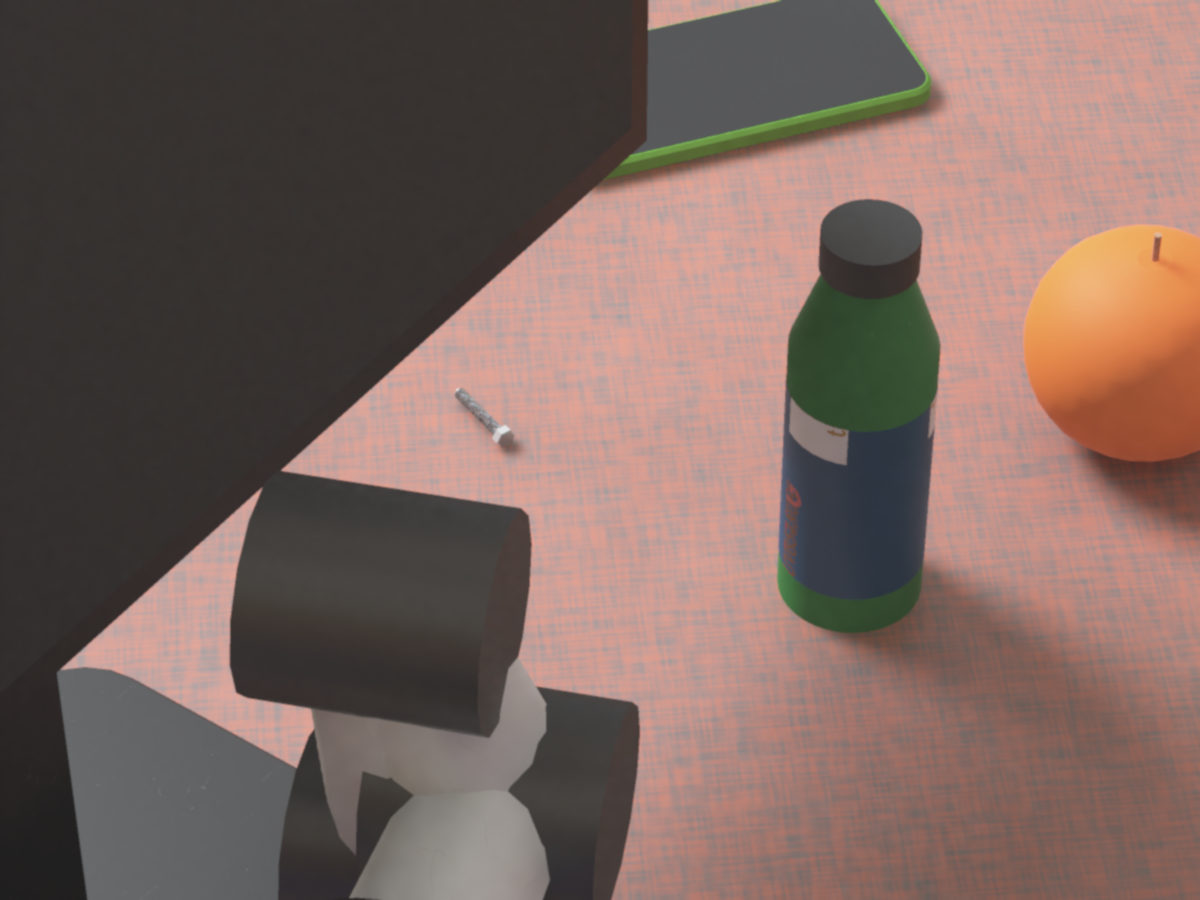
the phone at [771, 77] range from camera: 1.43m
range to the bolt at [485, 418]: 1.30m
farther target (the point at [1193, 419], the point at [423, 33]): the point at [1193, 419]
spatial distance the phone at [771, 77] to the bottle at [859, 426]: 0.28m
